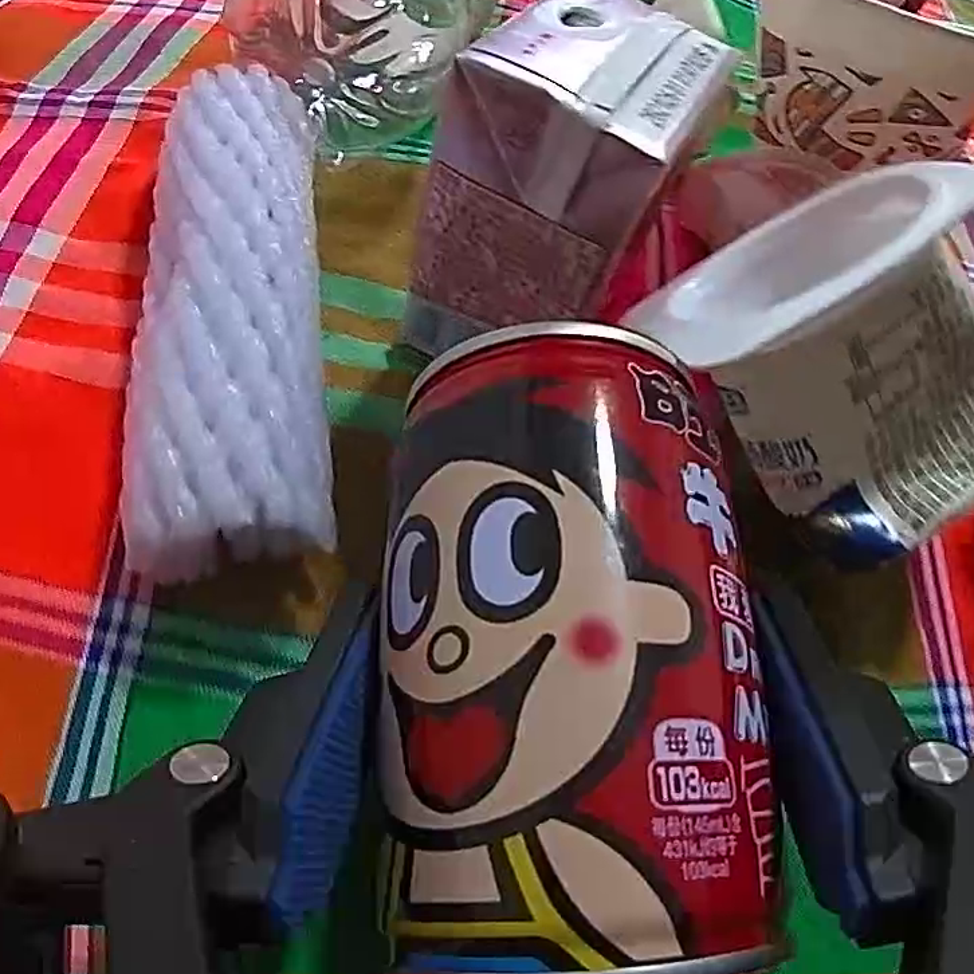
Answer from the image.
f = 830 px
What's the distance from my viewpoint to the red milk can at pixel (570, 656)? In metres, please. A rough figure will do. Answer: The red milk can at pixel (570, 656) sits about 0.09 m away.
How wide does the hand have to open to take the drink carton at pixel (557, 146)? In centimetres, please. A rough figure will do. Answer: Something like 4 cm.
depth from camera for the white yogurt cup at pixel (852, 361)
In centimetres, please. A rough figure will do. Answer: The white yogurt cup at pixel (852, 361) sits about 13 cm away.
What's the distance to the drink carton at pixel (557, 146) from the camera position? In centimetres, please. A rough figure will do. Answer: Estimated at 12 cm.
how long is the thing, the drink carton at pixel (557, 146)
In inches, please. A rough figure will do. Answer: It measures roughly 3 in.
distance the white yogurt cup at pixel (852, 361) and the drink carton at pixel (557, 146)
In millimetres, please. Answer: Straight line: 59 mm.
